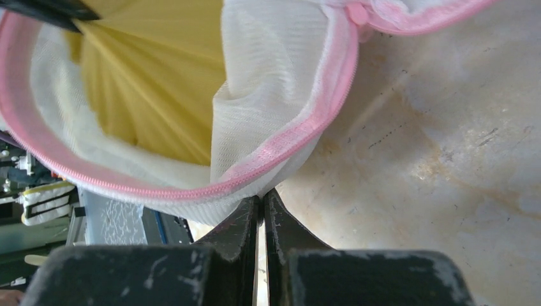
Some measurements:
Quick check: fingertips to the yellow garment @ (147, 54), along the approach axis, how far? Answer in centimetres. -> 3.6cm
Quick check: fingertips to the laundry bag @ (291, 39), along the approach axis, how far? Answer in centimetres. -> 2.8cm
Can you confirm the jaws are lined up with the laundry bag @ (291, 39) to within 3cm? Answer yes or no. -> no
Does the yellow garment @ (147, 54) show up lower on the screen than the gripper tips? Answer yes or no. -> no
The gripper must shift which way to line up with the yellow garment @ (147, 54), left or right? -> left
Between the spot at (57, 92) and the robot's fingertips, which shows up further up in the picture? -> the spot at (57, 92)
